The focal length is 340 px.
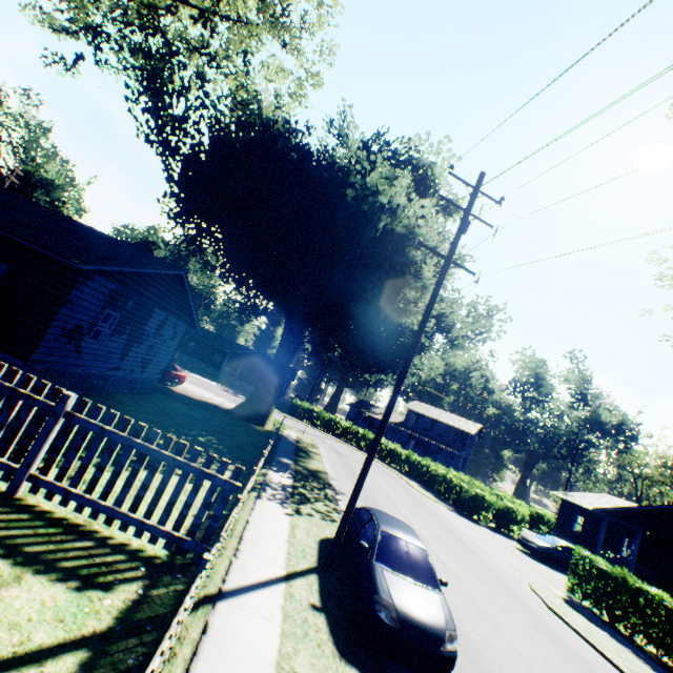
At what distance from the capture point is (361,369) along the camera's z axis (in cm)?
2938

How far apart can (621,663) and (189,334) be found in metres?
57.6

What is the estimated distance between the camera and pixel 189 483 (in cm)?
983

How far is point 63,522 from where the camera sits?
5.93 meters

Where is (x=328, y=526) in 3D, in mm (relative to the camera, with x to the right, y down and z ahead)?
(-257, 6196, 10984)

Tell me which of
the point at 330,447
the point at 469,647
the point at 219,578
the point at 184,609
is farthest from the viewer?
the point at 330,447

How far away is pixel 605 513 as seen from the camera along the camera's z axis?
25.0 m

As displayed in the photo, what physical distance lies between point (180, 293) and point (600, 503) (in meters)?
41.1

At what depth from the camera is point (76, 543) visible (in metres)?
5.57

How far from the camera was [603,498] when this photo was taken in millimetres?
33969

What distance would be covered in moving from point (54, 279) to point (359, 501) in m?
15.3

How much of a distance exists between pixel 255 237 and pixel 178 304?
18.5ft

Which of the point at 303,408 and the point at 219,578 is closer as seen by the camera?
the point at 219,578

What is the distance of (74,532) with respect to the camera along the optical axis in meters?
5.79

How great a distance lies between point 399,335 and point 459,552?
1294 centimetres

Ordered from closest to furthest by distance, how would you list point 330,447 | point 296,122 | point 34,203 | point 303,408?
point 34,203 < point 296,122 < point 330,447 < point 303,408

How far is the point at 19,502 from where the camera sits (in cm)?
593

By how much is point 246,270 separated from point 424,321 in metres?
16.8

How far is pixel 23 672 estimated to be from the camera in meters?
3.48

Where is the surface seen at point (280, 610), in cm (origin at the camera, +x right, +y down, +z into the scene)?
(-100, 487, 598)

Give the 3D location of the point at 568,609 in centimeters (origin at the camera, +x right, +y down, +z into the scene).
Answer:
(934, 1099, 1355)

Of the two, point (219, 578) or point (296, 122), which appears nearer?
point (219, 578)

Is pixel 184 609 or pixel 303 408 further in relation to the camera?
pixel 303 408
